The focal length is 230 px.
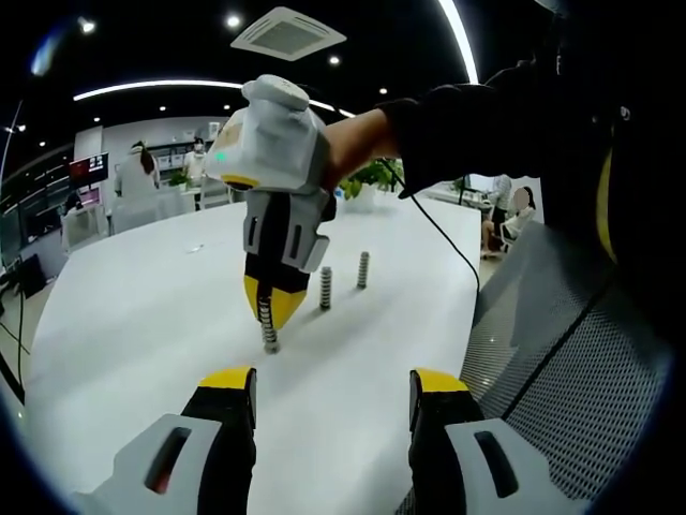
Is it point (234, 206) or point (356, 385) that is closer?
point (356, 385)

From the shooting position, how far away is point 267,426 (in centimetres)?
14.1

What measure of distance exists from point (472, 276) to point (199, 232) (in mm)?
761

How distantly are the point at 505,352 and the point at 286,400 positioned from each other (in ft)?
0.75

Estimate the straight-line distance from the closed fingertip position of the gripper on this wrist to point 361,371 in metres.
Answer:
0.10

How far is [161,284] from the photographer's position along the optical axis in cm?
32.1

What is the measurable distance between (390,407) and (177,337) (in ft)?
0.82

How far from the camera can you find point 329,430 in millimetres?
144

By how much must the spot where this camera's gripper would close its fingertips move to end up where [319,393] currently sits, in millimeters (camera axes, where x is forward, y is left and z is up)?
(63, 20, -54)

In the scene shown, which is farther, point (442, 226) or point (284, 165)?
point (442, 226)

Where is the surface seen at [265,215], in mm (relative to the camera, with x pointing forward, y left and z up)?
(188, 64, 45)

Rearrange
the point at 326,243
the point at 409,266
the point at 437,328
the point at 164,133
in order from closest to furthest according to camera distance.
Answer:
1. the point at 326,243
2. the point at 437,328
3. the point at 409,266
4. the point at 164,133

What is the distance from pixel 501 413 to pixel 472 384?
0.08m

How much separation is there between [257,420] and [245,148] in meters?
0.20

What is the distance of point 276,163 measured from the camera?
0.397 ft

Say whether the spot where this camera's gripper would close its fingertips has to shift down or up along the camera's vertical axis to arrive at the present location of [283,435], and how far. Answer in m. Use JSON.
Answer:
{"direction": "down", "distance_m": 0.072}

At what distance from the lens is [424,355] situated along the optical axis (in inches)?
8.80

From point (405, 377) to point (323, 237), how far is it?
0.506 feet

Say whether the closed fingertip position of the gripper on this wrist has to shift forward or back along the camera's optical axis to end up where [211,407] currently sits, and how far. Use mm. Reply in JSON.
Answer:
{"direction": "back", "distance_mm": 52}

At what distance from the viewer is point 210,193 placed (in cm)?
257.2

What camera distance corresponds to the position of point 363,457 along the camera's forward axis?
122 mm

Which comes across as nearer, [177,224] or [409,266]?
[409,266]

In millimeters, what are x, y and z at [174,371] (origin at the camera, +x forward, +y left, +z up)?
(170, 170, -109)

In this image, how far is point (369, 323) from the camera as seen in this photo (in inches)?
10.84

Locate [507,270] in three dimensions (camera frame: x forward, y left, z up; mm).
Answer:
(294, -275, -8)

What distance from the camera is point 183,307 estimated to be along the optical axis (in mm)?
273

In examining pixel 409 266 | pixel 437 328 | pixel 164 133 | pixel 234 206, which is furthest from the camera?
pixel 164 133
